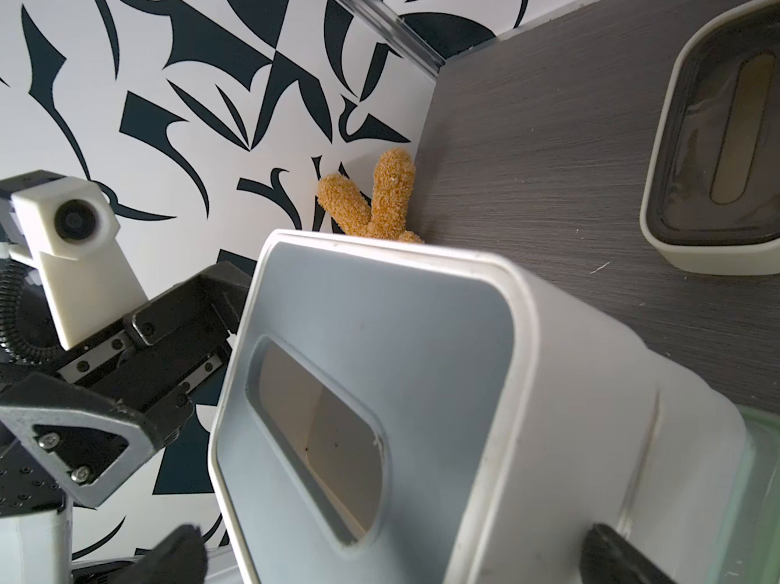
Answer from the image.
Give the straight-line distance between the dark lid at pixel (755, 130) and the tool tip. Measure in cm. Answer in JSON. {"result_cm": 39.3}
